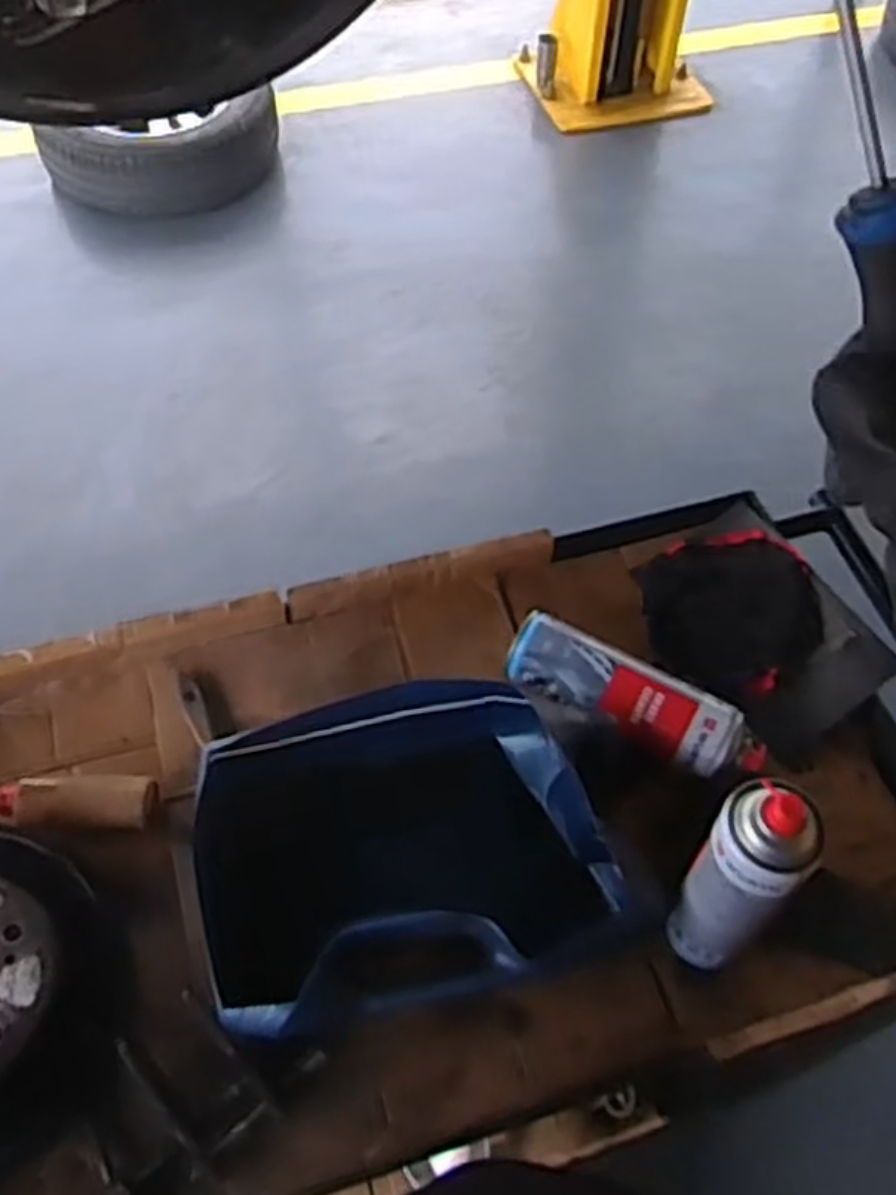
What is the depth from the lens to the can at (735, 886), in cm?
70.7
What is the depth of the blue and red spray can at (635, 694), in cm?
85.9
